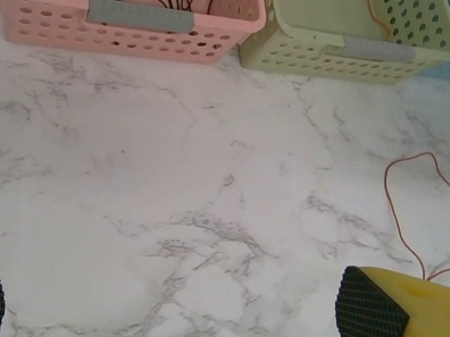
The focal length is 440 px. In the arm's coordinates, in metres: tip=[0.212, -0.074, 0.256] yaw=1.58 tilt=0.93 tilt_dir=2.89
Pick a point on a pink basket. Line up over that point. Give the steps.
Pink basket: pixel (60, 9)
Going straight down, the gripper lands at: (56, 311)
Gap right in the picture ≈ -0.024 m
Gap up in the picture ≈ 0.203 m
Picture right, in the arm's axes = (cos(yaw), sin(yaw)) = (cos(1.58), sin(1.58)) = (-0.009, 1.000)
Picture up, in the arm's axes = (-sin(yaw), cos(yaw)) = (-1.000, -0.009)
Move = gap right * picture right + gap up * picture up = -0.024 * (-0.009, 1.000) + 0.203 * (-1.000, -0.009) = (-0.203, -0.026) m
Target = tip + move = (0.212, -0.074) + (-0.203, -0.026) = (0.009, -0.100) m
Distance to move = sqrt((-0.203)^2 + (-0.026)^2) = 0.205 m
Lined up before the move (within 0.02 m)? 0.205 >= 0.02, so no
